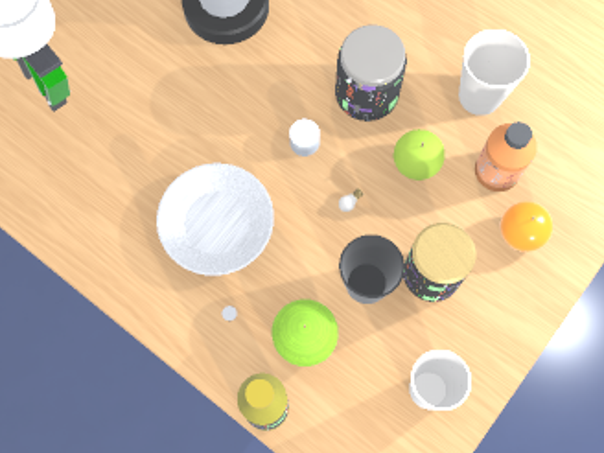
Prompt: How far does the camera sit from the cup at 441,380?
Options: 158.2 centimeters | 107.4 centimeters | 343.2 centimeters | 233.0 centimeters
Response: 107.4 centimeters

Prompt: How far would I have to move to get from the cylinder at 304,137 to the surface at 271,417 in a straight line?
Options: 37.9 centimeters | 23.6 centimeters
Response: 37.9 centimeters

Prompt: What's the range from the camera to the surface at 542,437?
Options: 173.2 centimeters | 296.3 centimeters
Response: 173.2 centimeters

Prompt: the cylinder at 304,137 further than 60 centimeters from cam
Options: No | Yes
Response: Yes

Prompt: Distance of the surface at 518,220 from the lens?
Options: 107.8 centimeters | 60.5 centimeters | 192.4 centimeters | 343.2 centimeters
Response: 107.8 centimeters

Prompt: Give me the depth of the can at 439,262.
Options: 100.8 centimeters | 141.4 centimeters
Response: 100.8 centimeters

